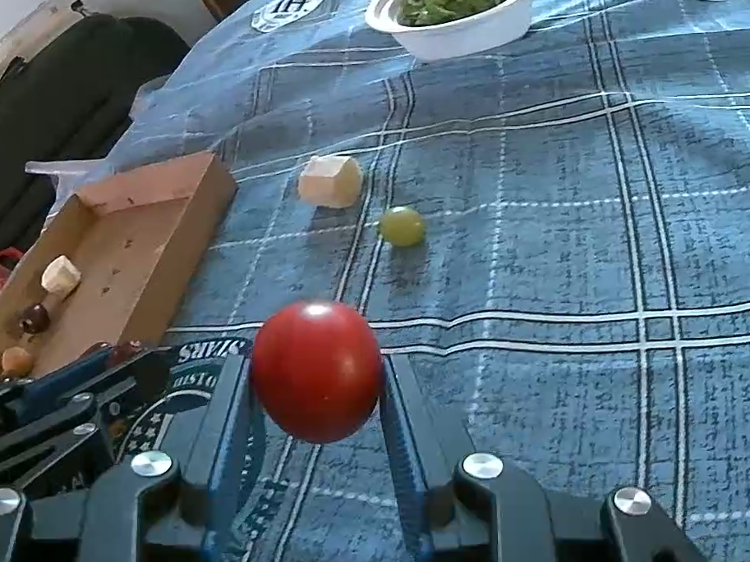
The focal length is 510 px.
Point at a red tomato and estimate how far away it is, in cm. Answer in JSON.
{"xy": [316, 361], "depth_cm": 10.7}
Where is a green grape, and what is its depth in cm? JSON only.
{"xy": [402, 224], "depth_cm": 26.0}
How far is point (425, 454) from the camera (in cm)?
8.1
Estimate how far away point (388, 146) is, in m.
0.33
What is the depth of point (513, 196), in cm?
25.0
